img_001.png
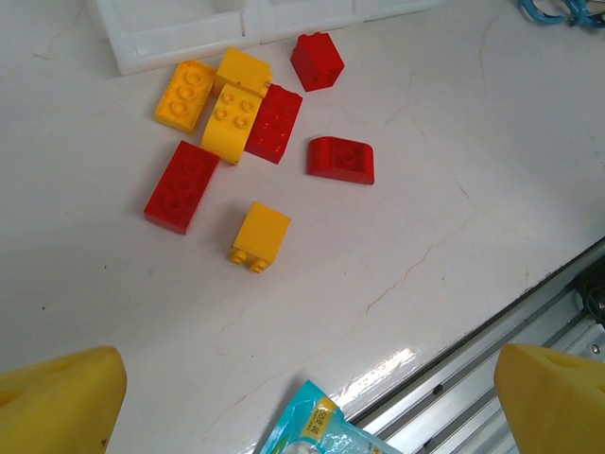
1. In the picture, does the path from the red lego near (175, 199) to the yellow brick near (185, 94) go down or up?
up
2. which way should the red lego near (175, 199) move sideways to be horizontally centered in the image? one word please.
right
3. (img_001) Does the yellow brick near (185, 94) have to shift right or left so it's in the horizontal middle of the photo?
right
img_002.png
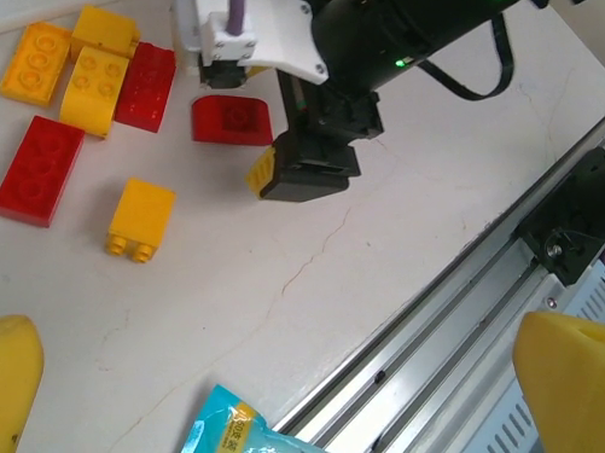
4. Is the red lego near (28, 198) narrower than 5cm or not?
yes
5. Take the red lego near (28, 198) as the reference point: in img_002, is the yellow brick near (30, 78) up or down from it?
up
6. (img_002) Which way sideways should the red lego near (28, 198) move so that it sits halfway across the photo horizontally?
right
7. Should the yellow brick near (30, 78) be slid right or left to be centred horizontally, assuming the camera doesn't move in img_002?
right
